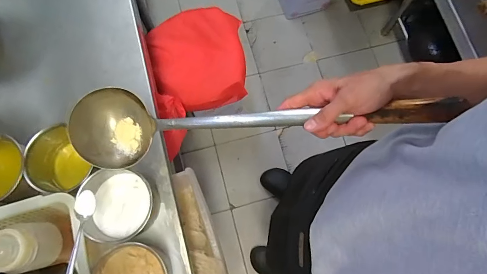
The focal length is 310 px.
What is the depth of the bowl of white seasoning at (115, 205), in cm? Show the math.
Edge pixels: (76, 196), (153, 196)
Actual size ≈ 13.4 cm
Size in pixels = 153 − 76 = 77 px
Depth = focal length × actual size / size in pixels = 310 × 13.4 / 77 = 53.9 cm
